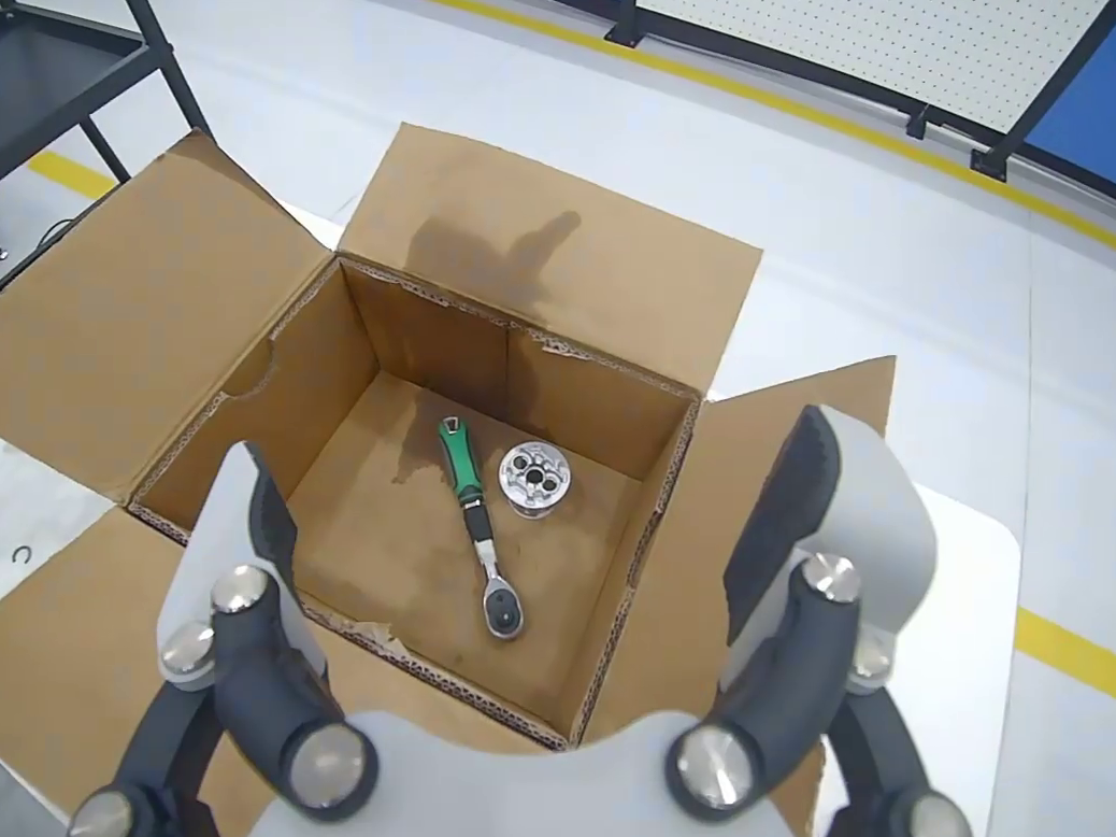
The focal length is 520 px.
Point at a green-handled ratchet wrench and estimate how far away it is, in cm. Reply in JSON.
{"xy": [474, 528], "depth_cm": 43.5}
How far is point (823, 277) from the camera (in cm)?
149.0
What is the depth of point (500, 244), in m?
0.38
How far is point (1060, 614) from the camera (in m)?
1.06
